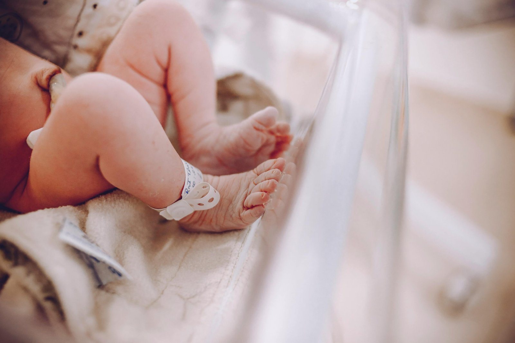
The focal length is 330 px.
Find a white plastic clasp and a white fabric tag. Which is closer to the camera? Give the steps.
White plastic clasp: pixel (192, 202), depth ≈ 21.8 cm
White fabric tag: pixel (92, 254), depth ≈ 17.4 cm
Depths: 17.4 < 21.8
Answer: white fabric tag
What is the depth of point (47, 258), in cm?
16.7
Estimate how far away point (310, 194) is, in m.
0.14
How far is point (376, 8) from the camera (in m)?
0.23
